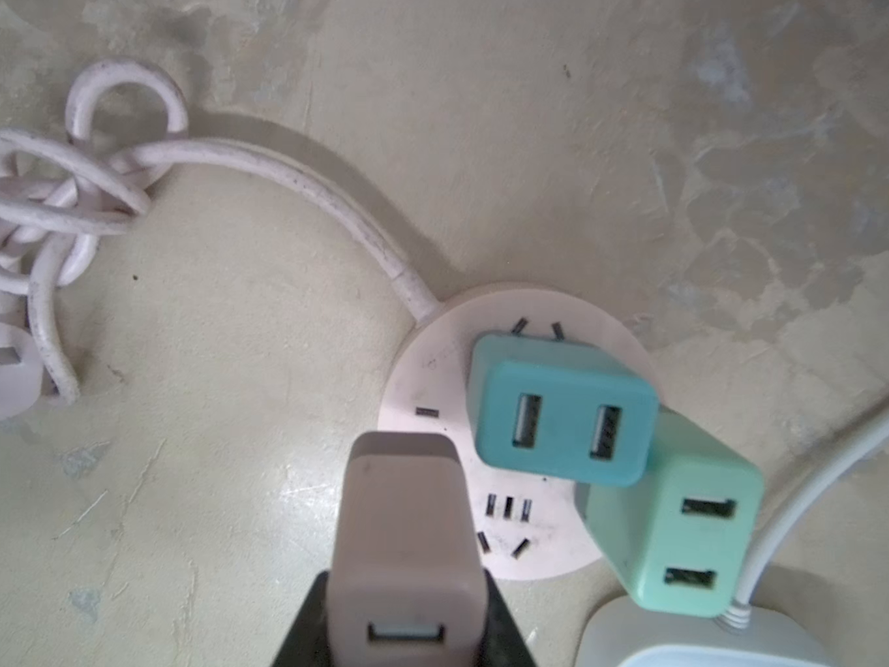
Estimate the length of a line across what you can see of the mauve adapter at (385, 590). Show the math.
Real span ≈ 2.6 cm
Edge pixels: (325, 590), (488, 590)
Span in pixels = 488 - 325 = 163 px
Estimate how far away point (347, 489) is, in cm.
8.9
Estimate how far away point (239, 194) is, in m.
0.173
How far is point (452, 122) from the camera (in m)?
0.162
